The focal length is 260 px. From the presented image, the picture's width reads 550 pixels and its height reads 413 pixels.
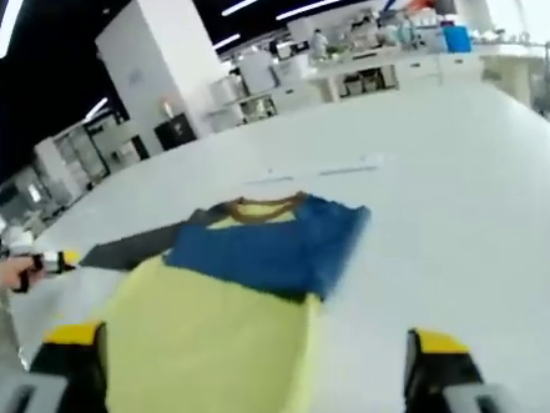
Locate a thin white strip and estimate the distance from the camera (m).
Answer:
(321, 171), 0.489 m

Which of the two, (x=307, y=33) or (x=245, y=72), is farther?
(x=307, y=33)

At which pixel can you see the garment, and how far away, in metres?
(216, 335), 0.244 metres

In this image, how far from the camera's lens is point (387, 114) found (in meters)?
0.645

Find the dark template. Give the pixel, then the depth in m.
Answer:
[134,250], 0.482 m

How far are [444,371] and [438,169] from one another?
37.6cm

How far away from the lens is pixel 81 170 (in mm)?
5104

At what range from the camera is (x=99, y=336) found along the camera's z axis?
0.255 feet

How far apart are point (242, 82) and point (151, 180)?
200.3 centimetres

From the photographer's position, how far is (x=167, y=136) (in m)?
2.673

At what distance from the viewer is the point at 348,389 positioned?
158 mm

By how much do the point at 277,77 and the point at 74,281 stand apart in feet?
7.807

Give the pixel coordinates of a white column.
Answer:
(160,66)

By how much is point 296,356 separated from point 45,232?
5.478 ft

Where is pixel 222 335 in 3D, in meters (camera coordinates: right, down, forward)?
(-0.051, 0.132, 0.241)

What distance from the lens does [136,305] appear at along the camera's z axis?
0.322 m

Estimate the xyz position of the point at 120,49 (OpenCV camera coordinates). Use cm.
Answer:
(-192.1, -202.2, 245.7)

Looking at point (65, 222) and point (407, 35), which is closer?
point (65, 222)

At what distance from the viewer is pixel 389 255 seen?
259 millimetres

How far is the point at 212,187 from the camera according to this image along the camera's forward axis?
0.620 meters

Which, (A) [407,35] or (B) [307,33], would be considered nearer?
(A) [407,35]
